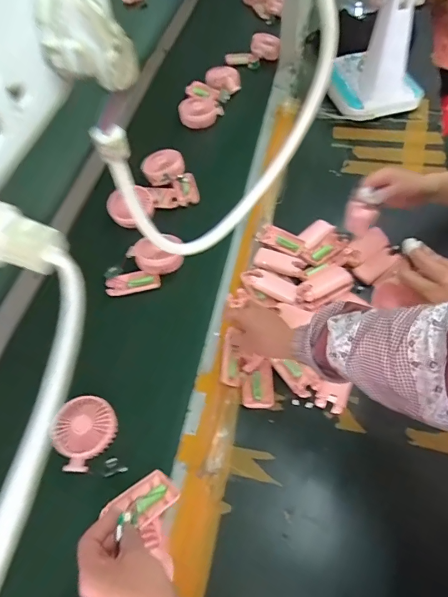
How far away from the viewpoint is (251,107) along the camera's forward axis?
1227mm

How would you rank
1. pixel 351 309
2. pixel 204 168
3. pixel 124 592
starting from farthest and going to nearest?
1. pixel 204 168
2. pixel 351 309
3. pixel 124 592

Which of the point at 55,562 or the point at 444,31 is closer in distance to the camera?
the point at 55,562

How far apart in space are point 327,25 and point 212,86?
105.2cm

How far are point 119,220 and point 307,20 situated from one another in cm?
94.0

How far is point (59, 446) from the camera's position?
0.59 metres

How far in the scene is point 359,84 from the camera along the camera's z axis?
3.565ft

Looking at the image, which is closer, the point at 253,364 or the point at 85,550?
the point at 85,550

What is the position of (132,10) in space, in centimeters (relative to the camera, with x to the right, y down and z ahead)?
(-37.2, -116.1, 163.0)

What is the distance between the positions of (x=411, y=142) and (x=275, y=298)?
23.66 inches

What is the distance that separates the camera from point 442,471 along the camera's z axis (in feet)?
2.00

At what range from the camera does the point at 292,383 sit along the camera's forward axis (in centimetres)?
67.0

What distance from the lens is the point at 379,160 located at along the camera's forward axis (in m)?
0.99

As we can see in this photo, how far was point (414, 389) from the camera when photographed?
14.64 inches

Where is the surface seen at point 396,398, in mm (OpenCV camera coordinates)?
(169, 98, 396)

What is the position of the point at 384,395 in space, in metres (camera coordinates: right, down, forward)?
(0.164, 0.099, 0.414)

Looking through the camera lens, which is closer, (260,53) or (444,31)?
(260,53)

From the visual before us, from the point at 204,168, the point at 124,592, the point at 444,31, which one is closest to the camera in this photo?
the point at 124,592

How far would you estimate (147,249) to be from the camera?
0.77 meters

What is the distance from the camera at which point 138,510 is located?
0.46 m

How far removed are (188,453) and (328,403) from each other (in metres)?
0.23

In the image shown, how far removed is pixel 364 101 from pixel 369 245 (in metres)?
0.49
